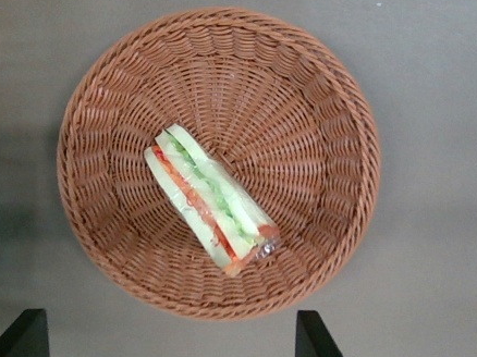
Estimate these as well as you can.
alignment move for the large round reddish-brown wicker basket at x=313, y=109?
A) left: 4.6 inches and down: 3.1 inches
B) right: 4.6 inches and down: 3.1 inches
C) right: 4.6 inches and up: 3.1 inches
D) left: 4.6 inches and up: 3.1 inches
C)
How far does the arm still need to advance before the fingertips are even with the large round reddish-brown wicker basket at x=313, y=109?
A) 36.1 inches
B) 68.0 inches
C) 19.1 inches
D) 10.2 inches
D)
